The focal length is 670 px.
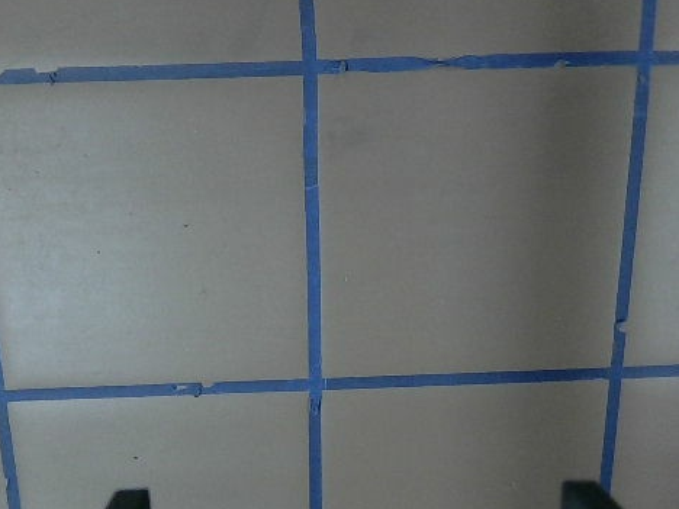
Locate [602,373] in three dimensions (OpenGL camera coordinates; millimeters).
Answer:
(210, -95, -546)

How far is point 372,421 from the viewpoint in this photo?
54.1 cm

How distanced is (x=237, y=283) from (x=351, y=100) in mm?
159

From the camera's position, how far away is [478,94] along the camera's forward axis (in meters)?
0.487

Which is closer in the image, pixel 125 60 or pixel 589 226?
pixel 125 60

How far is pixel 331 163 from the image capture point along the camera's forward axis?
48.9 centimetres

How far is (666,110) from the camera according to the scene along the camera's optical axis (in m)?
0.501

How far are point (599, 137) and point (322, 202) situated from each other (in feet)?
0.684

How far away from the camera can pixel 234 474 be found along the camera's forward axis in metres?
0.542

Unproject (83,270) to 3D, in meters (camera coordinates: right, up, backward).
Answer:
(-0.191, -0.012, -0.492)

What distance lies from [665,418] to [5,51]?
0.578 meters

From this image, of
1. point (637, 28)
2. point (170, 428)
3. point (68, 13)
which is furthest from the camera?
point (170, 428)

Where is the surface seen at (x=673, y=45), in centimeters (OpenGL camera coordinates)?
(23.9, 15.0, -49.0)

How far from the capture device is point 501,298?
1.721ft

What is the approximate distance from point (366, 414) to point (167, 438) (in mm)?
160

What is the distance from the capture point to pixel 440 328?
0.527m

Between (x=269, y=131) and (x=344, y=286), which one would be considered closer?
(x=269, y=131)

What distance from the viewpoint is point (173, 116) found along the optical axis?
0.472 m

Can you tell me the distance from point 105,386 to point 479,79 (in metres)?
0.364

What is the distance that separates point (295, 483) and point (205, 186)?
253 mm

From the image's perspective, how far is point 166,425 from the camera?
527 mm

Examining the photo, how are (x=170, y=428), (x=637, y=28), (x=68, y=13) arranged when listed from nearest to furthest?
(x=68, y=13) → (x=637, y=28) → (x=170, y=428)

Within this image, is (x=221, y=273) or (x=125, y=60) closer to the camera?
(x=125, y=60)
